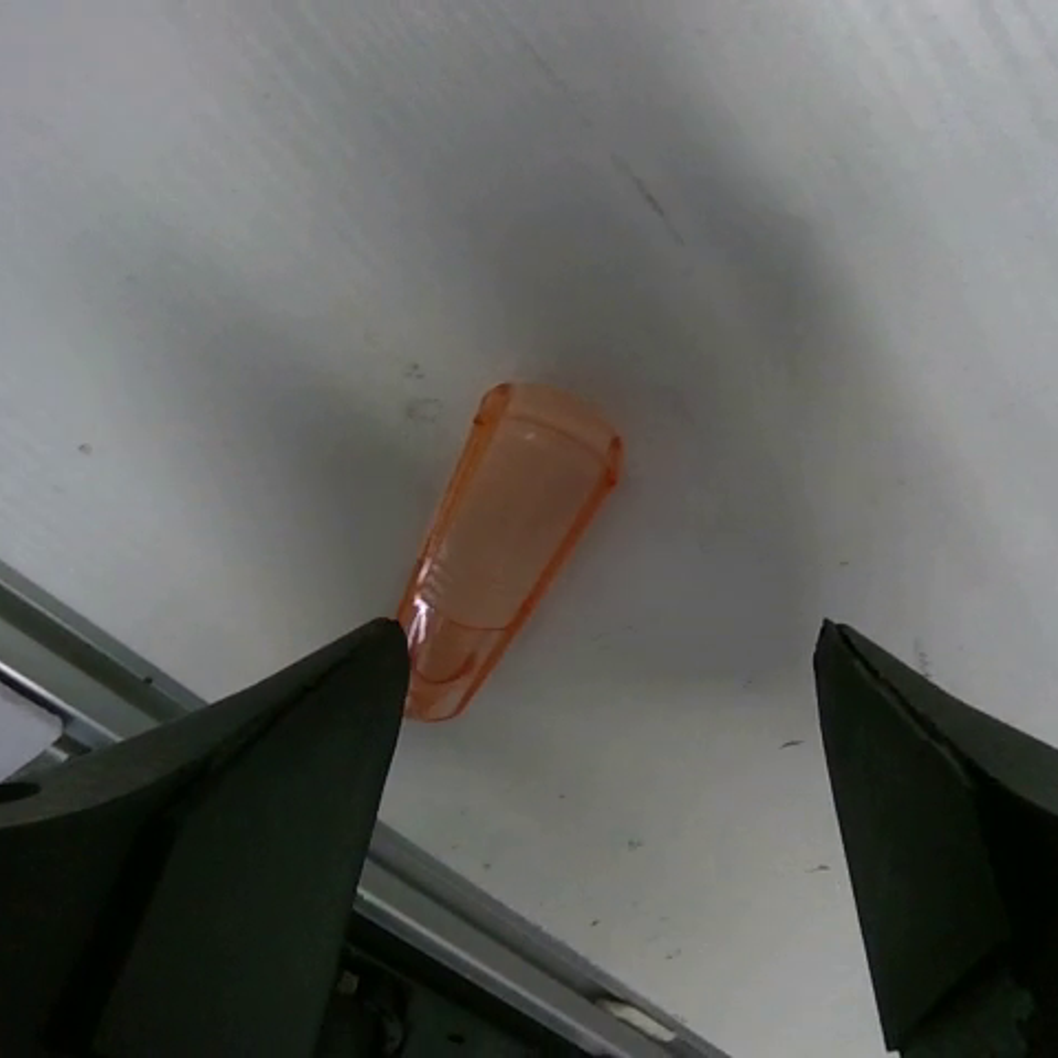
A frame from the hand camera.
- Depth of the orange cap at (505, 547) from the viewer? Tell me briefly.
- Looks like 161 mm.
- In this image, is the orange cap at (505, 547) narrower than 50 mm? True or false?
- True.
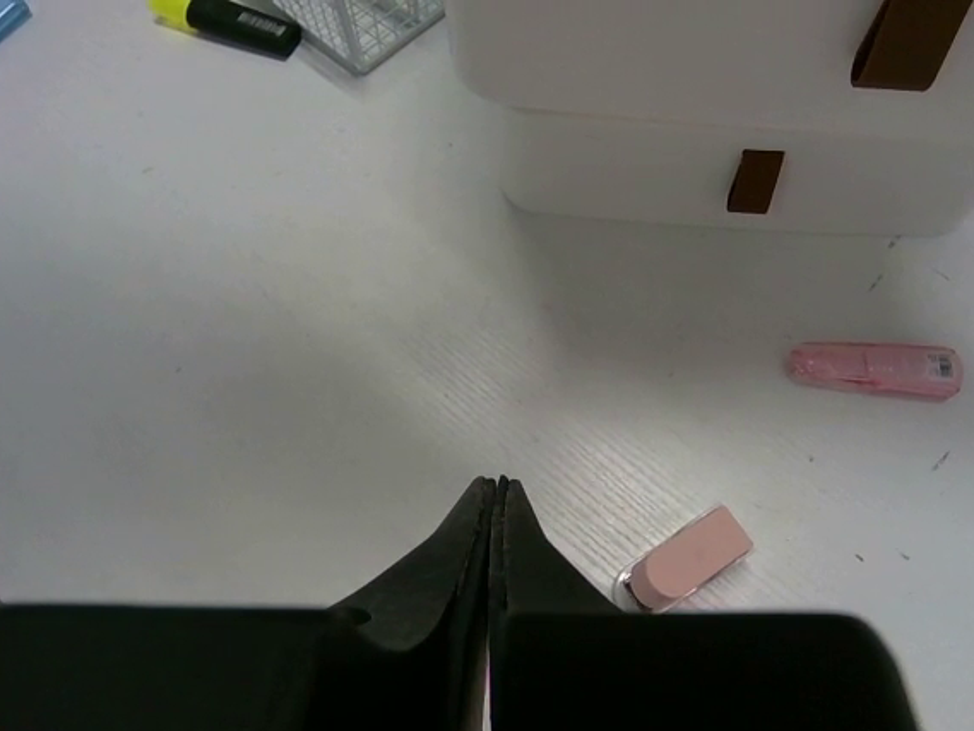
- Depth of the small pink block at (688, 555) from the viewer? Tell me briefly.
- Looks like 278 mm.
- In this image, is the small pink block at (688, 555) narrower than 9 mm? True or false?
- False.
